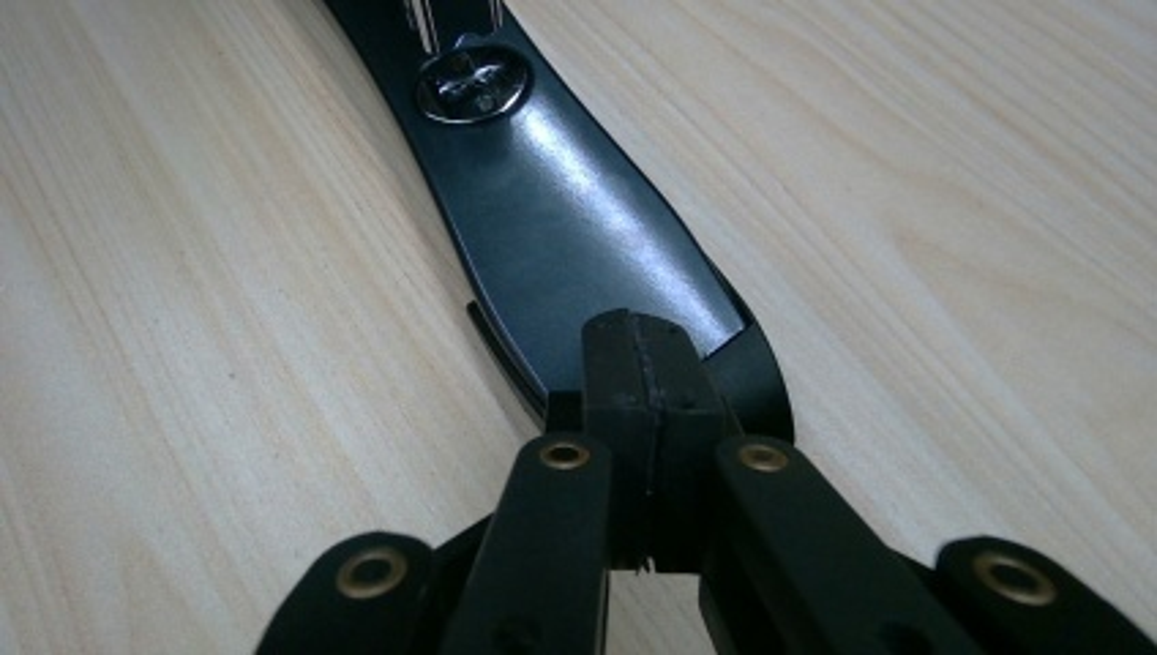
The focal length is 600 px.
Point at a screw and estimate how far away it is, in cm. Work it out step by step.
Pixel: (470, 83)
Edge pixels: (418, 84), (528, 84)
Size in the image = 528 - 418 = 110 px
True size: about 2.6 cm
Depth = focal length * true size / size in the image = 600 * 2.6 / 110 = 14.2 cm
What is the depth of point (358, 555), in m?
0.059
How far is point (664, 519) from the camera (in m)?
0.076
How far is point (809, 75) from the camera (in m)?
0.163
